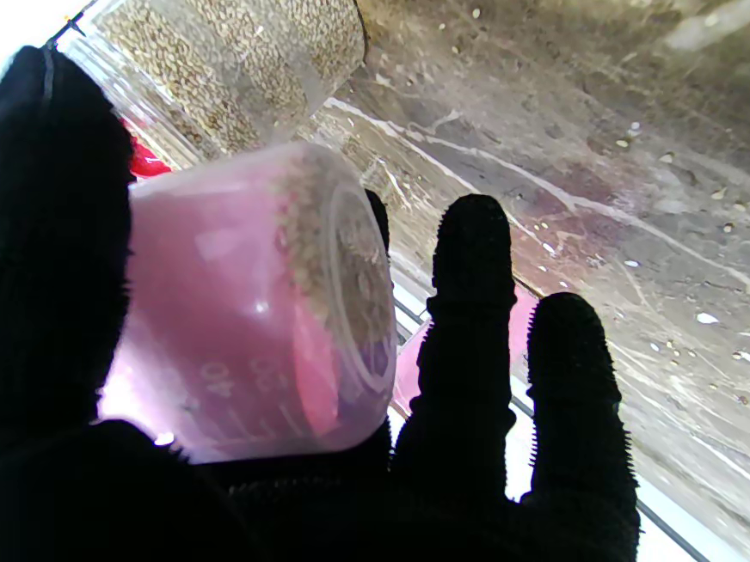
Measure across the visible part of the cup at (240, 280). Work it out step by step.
Physical span ≈ 5.8 cm
Endpoints: (230, 159), (256, 458)
Span in the image = √((256 − 230)² + (458 − 159)²) = 300 px
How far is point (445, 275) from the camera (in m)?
0.123
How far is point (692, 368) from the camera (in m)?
0.206
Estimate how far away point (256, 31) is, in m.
0.155
